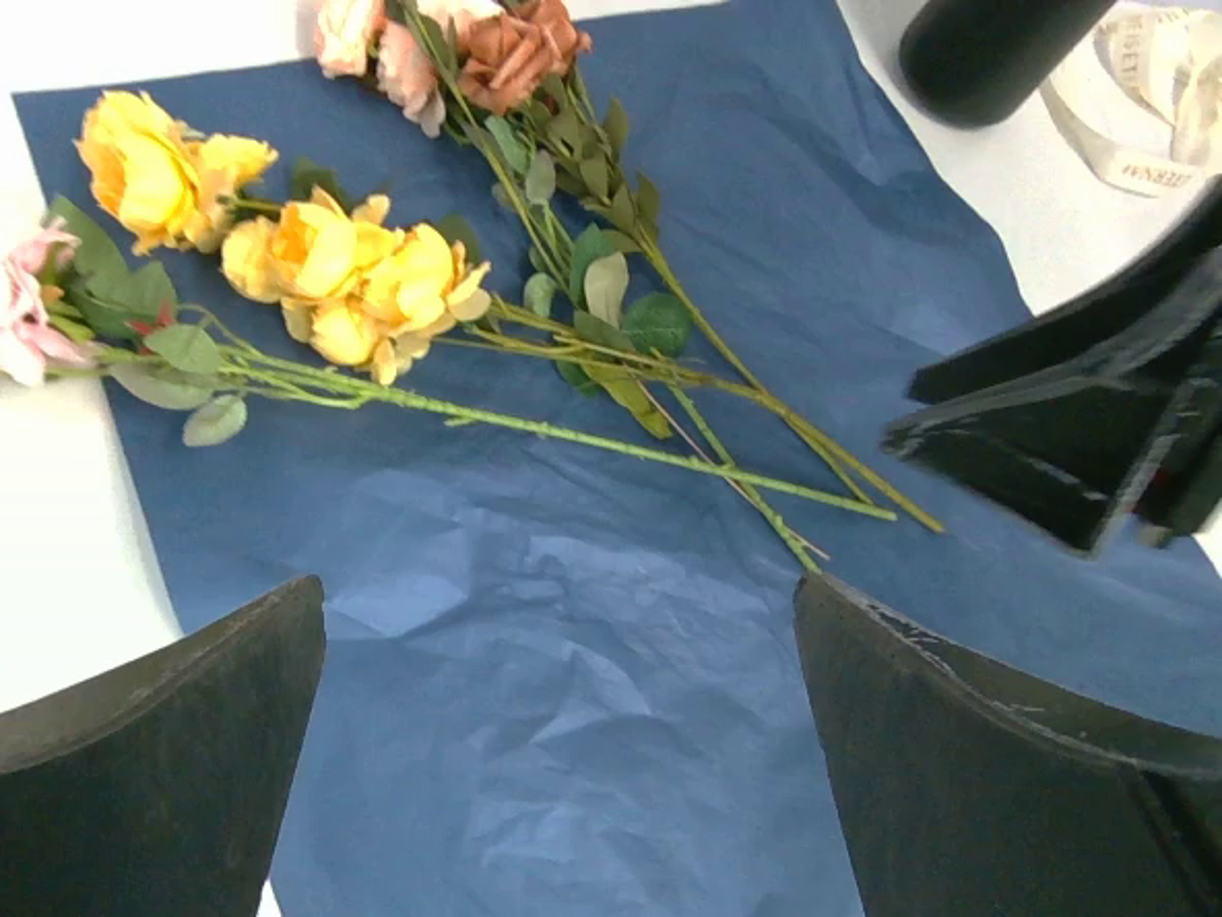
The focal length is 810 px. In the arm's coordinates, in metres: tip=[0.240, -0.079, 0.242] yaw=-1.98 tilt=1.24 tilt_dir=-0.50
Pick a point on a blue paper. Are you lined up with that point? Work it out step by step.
Blue paper: pixel (564, 783)
Going straight down, the gripper lands at: (445, 709)
Gap right in the image: about 0.054 m
Gap up in the image: about -0.031 m
Image right, in the arm's axes = (cos(yaw), sin(yaw)) = (cos(-1.98), sin(-1.98)) = (-0.398, -0.917)
Image up, in the arm's axes = (-sin(yaw), cos(yaw)) = (0.917, -0.398)
Move = gap right * image right + gap up * image up = 0.054 * (-0.398, -0.917) + (-0.031) * (0.917, -0.398) = (-0.050, -0.037) m
New position = tip + move = (0.240, -0.079) + (-0.050, -0.037) = (0.190, -0.116) m
Length of the move = sqrt((-0.050)^2 + (-0.037)^2) = 0.062 m
Lined up (within 0.02 m)? 0.062 >= 0.02, so no
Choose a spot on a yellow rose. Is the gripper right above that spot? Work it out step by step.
Yellow rose: pixel (164, 184)
Going straight down, the gripper lands at: (445, 709)
Gap right in the image: about -0.130 m
Gap up in the image: about 0.200 m
Image right, in the arm's axes = (cos(yaw), sin(yaw)) = (cos(-1.98), sin(-1.98)) = (-0.398, -0.917)
Image up, in the arm's axes = (-sin(yaw), cos(yaw)) = (0.917, -0.398)
Move = gap right * image right + gap up * image up = -0.130 * (-0.398, -0.917) + 0.200 * (0.917, -0.398) = (0.235, 0.040) m
New position = tip + move = (0.240, -0.079) + (0.235, 0.040) = (0.475, -0.039) m
Length of the move = sqrt(0.235^2 + 0.040^2) = 0.238 m
Lined up (within 0.02 m)? 0.238 >= 0.02, so no
